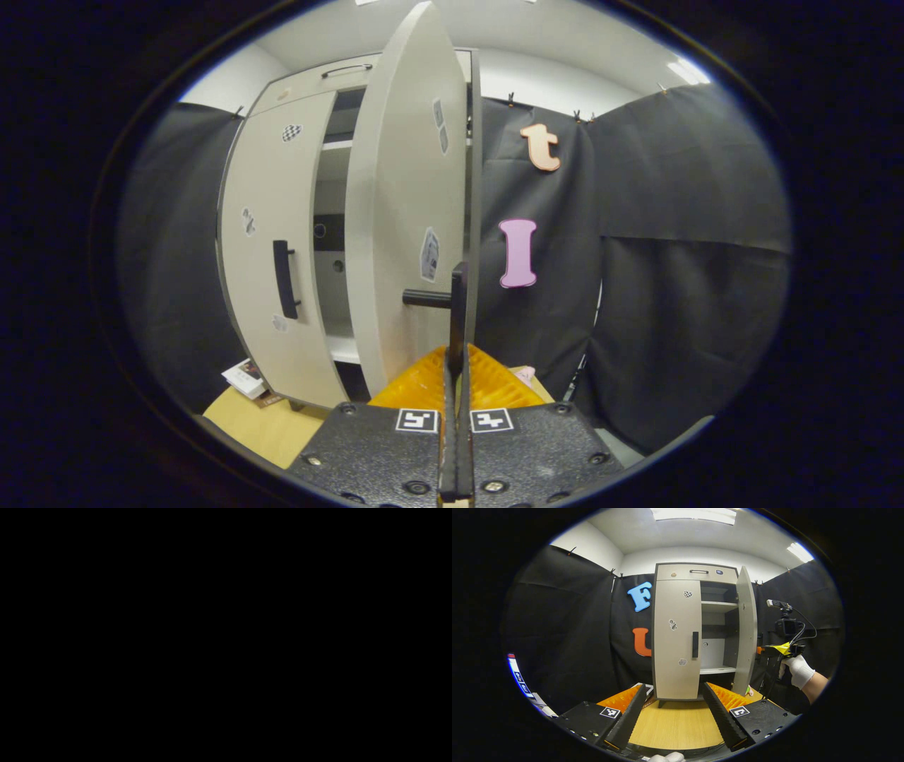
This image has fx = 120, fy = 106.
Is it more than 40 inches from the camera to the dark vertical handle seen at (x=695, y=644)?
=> No.
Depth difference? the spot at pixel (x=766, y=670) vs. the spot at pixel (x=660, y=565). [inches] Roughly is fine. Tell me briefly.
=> Roughly 20 inches.
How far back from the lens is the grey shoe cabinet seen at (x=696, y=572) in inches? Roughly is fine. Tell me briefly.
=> Looks like 22 inches.
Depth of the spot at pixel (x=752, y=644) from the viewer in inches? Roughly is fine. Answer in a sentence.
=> I'd say 16 inches.
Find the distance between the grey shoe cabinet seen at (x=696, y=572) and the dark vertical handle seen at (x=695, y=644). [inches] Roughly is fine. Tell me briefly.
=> Best guess: 19 inches.
